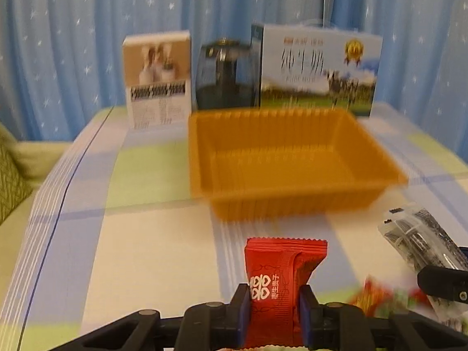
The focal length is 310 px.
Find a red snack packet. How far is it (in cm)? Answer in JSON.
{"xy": [284, 272], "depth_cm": 14.7}
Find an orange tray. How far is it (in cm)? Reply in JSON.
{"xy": [287, 162], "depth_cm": 48.7}
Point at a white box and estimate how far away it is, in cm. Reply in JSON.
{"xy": [158, 80], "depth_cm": 52.3}
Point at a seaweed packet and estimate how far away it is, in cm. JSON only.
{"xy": [418, 236], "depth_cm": 18.7}
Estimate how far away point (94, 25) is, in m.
0.711
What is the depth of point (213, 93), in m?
0.577
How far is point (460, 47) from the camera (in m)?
0.711
